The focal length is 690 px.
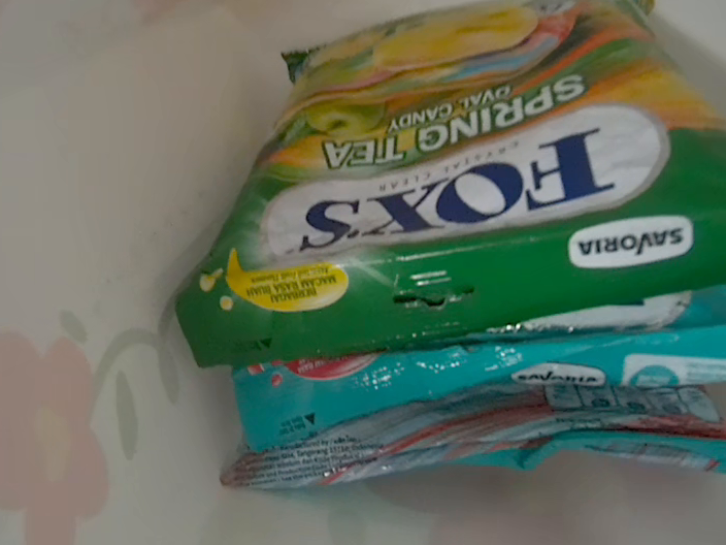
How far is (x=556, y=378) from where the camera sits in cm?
18.1

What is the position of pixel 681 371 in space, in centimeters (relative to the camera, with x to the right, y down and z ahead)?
(7.4, 2.3, 17.3)

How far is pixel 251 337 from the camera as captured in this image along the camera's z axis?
0.19 m

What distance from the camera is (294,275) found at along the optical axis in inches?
7.07

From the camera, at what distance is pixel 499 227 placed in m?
0.17

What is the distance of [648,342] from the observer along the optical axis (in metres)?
0.17

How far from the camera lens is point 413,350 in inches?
7.32

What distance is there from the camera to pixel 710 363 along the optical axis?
172mm

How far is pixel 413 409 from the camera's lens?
190 millimetres

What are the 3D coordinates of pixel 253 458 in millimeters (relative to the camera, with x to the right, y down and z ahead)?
(-34, 52, 203)

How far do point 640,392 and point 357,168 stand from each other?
9.3cm

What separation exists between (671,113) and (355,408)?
109 millimetres

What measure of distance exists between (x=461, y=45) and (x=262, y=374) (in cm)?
11.9

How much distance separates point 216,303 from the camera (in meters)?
0.18

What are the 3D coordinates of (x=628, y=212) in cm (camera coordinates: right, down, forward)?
(5.9, -1.2, 16.6)
